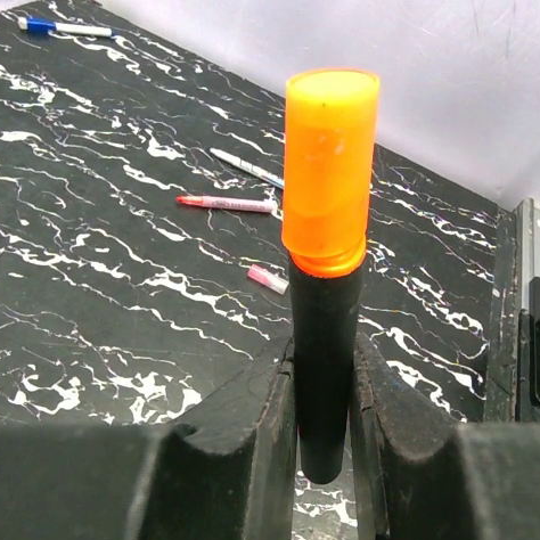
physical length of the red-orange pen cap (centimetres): 3.8
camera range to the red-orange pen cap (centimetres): 7.8
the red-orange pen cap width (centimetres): 1.5
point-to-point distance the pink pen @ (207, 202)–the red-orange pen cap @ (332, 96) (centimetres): 44.9
